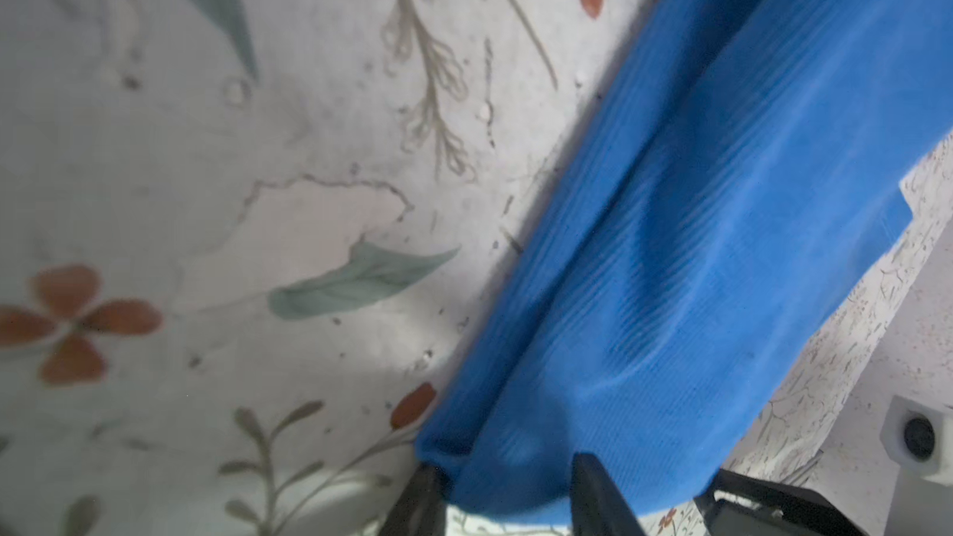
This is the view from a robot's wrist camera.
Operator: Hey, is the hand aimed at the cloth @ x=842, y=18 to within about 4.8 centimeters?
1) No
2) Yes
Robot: 1
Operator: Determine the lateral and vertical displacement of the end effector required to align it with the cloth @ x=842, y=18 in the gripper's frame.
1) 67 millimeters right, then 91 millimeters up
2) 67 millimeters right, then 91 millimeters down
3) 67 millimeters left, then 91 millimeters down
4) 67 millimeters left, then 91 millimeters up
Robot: 1
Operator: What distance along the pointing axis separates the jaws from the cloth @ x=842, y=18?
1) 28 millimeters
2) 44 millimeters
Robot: 1
